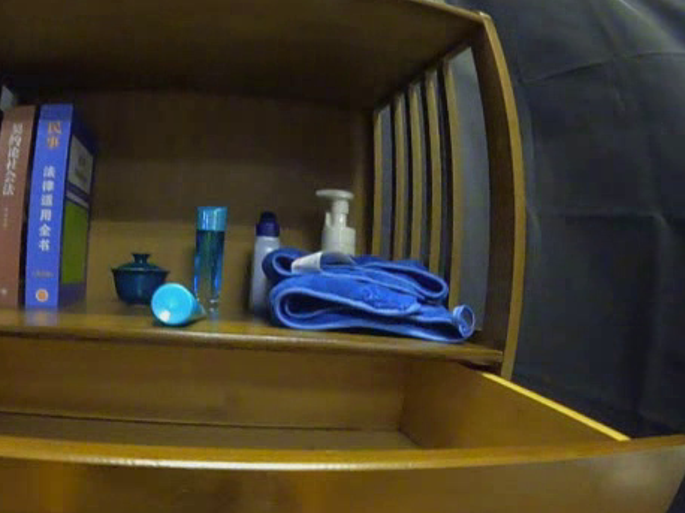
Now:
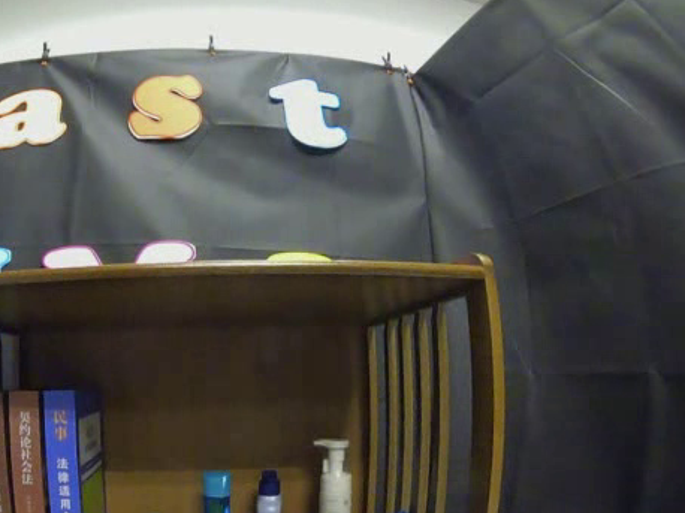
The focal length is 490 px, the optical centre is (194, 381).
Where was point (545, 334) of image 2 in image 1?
[548, 180]
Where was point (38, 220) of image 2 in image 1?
hidden
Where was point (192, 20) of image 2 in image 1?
out of view
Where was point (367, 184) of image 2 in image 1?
hidden
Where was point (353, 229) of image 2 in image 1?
hidden
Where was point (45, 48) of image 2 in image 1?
out of view
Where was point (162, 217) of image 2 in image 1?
hidden
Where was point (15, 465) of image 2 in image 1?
out of view
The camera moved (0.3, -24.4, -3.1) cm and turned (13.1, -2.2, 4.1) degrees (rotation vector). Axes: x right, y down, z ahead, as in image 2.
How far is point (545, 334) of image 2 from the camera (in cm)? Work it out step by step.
Match in image 1: (548, 180)
Lens distortion: too large to triangulate
Estimated depth ≈ 83.1 cm
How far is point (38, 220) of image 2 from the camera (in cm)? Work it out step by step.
Match in image 1: hidden, so can't triangulate
Estimated depth ≈ 108.0 cm
